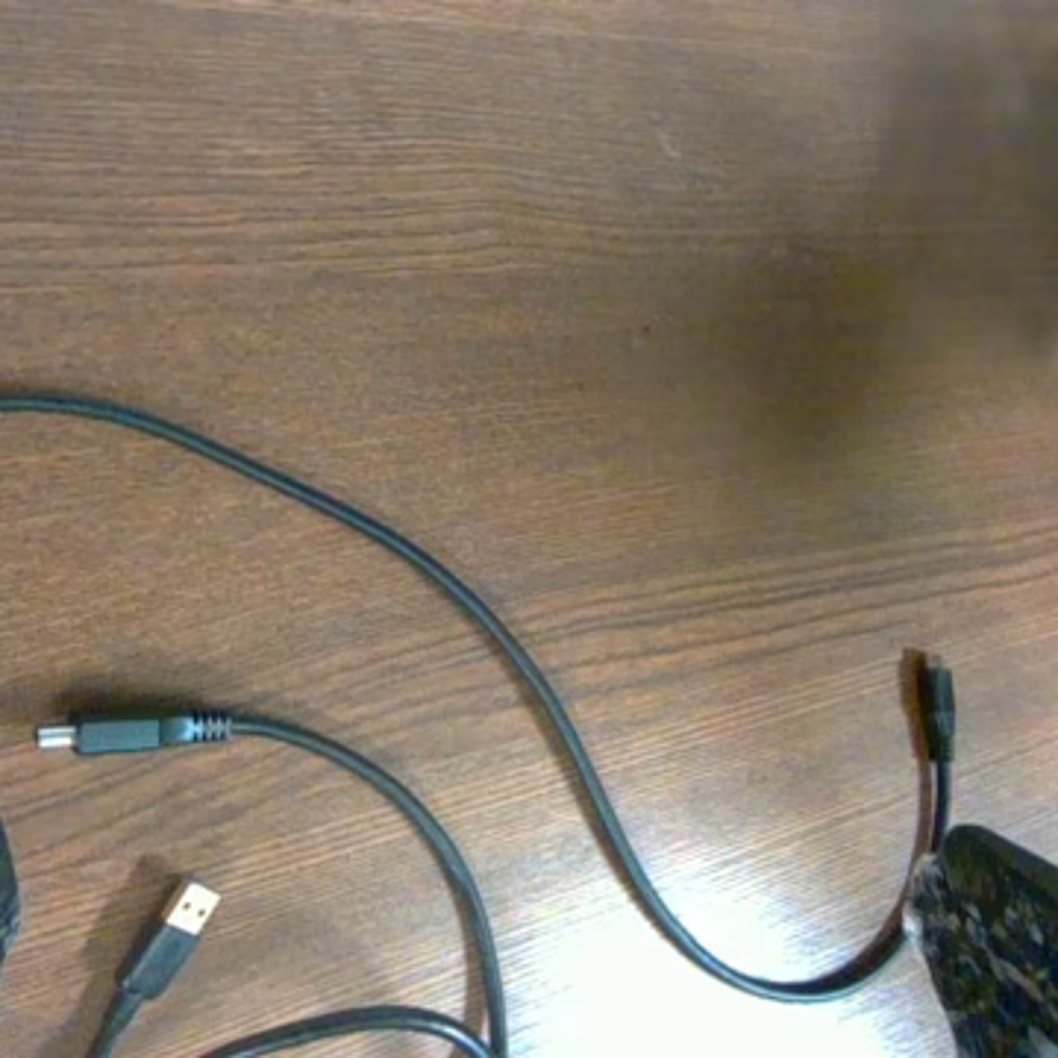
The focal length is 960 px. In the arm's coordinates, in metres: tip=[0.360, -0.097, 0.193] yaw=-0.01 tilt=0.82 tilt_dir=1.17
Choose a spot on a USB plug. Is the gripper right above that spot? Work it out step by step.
USB plug: at (180, 927)
Spot straight below the gripper: (213, 828)
Offset right in the image ≈ -0.008 m
Offset up in the image ≈ -0.026 m
Image right, in the arm's axes = (cos(yaw), sin(yaw)) = (cos(-0.01), sin(-0.01)) = (1.000, -0.010)
Image up, in the arm's axes = (-sin(yaw), cos(yaw)) = (0.010, 1.000)
Move = offset right × image right + offset up × image up = -0.008 × (1.000, -0.010) + (-0.026) × (0.010, 1.000) = (-0.008, -0.026) m
New position = tip + move = (0.360, -0.097) + (-0.008, -0.026) = (0.352, -0.123) m
Distance to move = √((-0.008)² + (-0.026)²) = 0.027 m
Lined up (within 0.02 m)? 0.027 ≥ 0.02, so no
